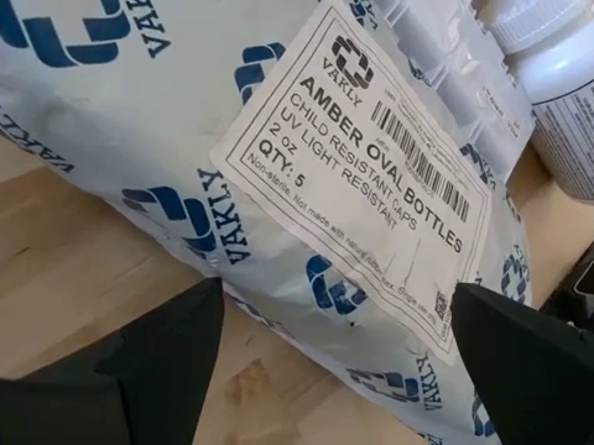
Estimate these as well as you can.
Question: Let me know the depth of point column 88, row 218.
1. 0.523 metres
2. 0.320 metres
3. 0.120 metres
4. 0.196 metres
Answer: 3

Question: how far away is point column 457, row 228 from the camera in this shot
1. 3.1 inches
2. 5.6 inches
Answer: 2

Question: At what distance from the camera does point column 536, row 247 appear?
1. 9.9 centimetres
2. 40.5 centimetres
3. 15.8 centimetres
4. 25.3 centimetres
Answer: 4

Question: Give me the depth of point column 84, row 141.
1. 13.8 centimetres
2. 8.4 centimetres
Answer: 2

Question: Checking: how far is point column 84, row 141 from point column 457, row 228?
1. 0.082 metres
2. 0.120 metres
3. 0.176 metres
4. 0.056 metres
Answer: 2

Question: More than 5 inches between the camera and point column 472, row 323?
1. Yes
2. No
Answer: 2

